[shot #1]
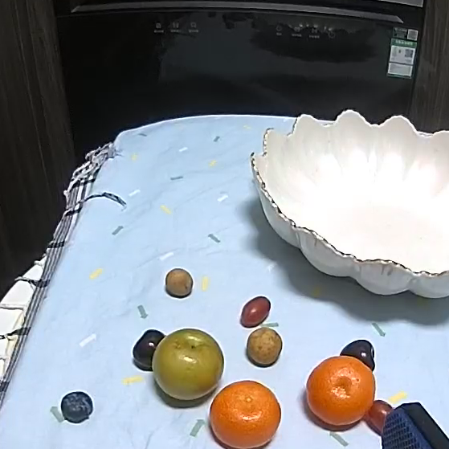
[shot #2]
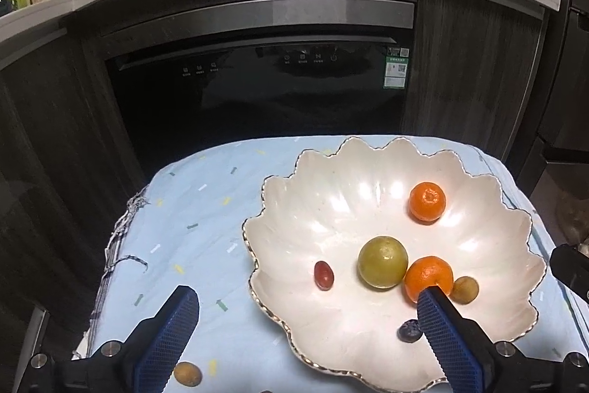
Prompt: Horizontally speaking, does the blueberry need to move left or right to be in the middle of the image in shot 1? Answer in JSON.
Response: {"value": "right"}

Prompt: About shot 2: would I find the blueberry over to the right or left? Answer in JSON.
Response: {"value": "right"}

